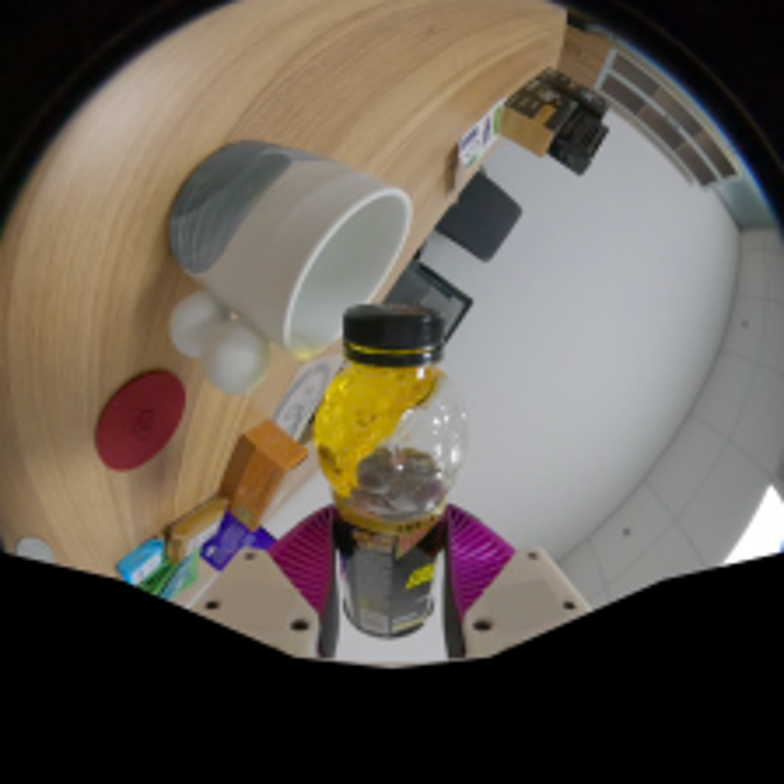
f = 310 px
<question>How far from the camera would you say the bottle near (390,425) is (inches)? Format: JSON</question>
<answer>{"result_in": 3.7}</answer>
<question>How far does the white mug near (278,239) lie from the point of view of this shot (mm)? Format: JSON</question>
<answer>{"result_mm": 85}</answer>
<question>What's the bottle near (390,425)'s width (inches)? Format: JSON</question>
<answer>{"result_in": 1.8}</answer>
